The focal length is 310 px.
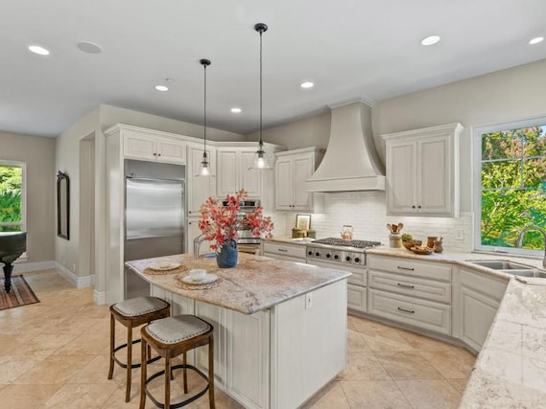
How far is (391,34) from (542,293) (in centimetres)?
225

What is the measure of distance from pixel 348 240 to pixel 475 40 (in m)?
2.67

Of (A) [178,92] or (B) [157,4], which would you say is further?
(A) [178,92]

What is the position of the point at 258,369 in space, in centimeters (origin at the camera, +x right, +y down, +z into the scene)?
(-9, 106, 196)

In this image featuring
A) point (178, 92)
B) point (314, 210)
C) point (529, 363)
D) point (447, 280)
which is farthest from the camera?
point (314, 210)

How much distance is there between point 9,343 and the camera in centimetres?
320

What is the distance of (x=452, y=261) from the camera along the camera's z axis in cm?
309

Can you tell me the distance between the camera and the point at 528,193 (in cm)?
327

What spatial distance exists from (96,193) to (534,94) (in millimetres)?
5459

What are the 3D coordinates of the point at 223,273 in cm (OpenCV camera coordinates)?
(-39, 55, 241)

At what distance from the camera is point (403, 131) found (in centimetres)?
388

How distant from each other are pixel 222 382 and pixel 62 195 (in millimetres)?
5479

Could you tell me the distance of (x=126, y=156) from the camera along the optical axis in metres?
4.04

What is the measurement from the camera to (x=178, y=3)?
2.23m

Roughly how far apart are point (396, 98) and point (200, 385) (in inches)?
159

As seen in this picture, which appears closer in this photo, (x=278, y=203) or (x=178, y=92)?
(x=178, y=92)

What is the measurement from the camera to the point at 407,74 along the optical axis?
11.2 feet

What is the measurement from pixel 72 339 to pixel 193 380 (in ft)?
5.57

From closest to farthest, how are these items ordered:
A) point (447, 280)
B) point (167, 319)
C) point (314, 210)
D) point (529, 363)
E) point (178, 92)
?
1. point (529, 363)
2. point (167, 319)
3. point (447, 280)
4. point (178, 92)
5. point (314, 210)

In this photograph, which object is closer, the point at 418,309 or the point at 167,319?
the point at 167,319

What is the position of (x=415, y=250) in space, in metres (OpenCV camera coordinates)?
(1.61, 0.52, 3.42)

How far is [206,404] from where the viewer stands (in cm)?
220

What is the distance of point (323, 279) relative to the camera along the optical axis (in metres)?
2.25
